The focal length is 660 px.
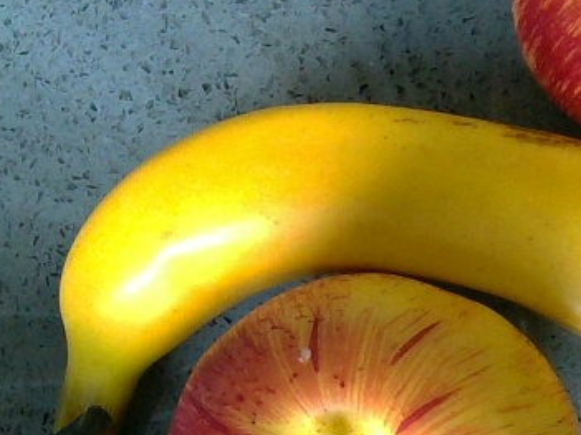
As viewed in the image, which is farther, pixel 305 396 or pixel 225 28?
pixel 225 28

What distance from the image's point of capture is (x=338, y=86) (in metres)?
0.172

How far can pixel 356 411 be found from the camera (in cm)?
9.4

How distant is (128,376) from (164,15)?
9.9cm

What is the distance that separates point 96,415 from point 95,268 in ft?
0.189

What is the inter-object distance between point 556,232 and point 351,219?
3.7 cm

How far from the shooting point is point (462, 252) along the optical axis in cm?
12.1

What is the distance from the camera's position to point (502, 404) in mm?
91

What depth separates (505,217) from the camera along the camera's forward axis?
119mm

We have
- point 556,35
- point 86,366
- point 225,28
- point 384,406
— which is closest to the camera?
point 384,406

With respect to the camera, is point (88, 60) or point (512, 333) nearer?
point (512, 333)

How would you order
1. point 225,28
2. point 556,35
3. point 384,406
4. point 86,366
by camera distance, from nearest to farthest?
point 384,406 < point 556,35 < point 86,366 < point 225,28

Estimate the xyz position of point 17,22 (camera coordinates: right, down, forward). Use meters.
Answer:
(-0.080, -0.056, 0.203)

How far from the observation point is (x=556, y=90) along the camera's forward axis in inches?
4.92

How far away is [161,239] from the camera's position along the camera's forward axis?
0.449ft

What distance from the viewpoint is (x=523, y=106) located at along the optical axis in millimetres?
159

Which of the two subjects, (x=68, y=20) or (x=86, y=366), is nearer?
(x=86, y=366)

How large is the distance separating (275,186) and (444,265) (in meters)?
0.036

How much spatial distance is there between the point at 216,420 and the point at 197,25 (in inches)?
4.72

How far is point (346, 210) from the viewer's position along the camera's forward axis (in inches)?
4.92

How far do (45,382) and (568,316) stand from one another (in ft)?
0.439

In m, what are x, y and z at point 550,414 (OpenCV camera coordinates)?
(0.038, 0.029, 0.094)

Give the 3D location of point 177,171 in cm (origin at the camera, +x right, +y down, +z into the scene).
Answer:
(-2.3, -0.9, 13.9)
